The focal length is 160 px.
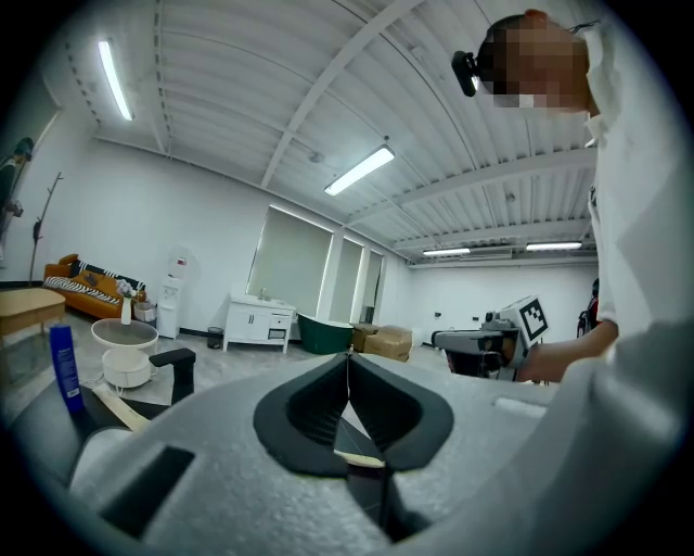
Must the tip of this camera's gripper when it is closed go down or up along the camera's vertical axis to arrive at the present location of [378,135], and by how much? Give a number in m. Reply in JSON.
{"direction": "up", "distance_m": 1.643}

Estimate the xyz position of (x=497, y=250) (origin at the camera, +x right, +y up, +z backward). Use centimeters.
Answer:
(361.3, 58.1, -315.1)

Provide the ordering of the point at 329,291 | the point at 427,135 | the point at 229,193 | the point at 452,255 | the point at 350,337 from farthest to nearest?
the point at 452,255, the point at 329,291, the point at 350,337, the point at 229,193, the point at 427,135

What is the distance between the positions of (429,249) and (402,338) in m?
2.72

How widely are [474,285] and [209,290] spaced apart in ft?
19.52

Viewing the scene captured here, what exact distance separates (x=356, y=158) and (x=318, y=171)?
2.237ft

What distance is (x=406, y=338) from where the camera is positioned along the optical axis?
9.856 ft

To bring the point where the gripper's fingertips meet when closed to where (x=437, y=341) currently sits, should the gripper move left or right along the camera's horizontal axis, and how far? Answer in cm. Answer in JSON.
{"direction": "right", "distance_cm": 13.5}

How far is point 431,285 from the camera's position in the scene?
4.79m

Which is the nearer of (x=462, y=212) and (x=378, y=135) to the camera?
(x=378, y=135)

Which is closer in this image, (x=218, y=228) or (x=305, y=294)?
(x=218, y=228)

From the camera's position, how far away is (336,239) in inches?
151.55

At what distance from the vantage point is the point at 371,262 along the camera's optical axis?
4.70 meters

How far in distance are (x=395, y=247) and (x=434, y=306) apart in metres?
2.17

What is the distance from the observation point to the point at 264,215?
2.83 meters

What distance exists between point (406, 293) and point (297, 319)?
12.370ft

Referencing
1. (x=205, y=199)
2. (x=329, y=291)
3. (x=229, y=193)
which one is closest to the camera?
(x=205, y=199)

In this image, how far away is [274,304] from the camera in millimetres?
2462

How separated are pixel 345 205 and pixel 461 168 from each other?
2.19 meters

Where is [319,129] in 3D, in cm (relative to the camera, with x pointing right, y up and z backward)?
(-33.9, 171.4, -156.1)

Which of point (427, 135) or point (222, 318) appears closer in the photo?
point (427, 135)

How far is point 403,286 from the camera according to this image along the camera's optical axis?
5.27 metres

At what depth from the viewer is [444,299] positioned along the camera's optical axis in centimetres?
440.6

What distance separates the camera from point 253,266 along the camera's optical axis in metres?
2.78

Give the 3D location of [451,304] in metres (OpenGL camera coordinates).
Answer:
(2.967, -0.870, -4.210)

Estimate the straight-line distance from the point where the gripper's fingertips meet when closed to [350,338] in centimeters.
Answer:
348.3

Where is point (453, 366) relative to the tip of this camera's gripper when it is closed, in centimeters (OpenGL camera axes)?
(16.9, -10.1, -11.6)
